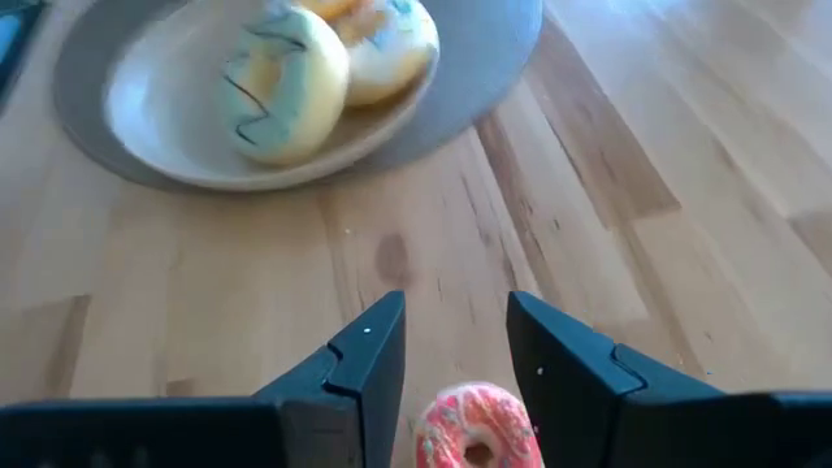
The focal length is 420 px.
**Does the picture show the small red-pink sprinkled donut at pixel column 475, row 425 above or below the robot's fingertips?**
Below.

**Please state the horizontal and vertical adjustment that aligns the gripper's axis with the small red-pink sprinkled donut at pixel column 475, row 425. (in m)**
0.009 meters to the right, 0.066 meters down.

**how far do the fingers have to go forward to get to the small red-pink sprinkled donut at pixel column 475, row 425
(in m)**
About 0.027 meters.

